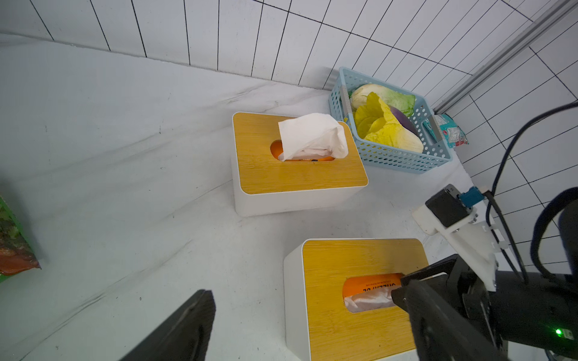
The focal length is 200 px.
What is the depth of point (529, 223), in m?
0.581
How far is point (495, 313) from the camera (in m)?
0.178
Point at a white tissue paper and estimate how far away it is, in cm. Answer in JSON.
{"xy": [312, 134], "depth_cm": 26.9}
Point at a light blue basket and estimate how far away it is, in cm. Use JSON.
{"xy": [378, 154], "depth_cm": 45.0}
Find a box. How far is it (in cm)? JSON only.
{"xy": [275, 186], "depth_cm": 27.3}
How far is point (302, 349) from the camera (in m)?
0.225
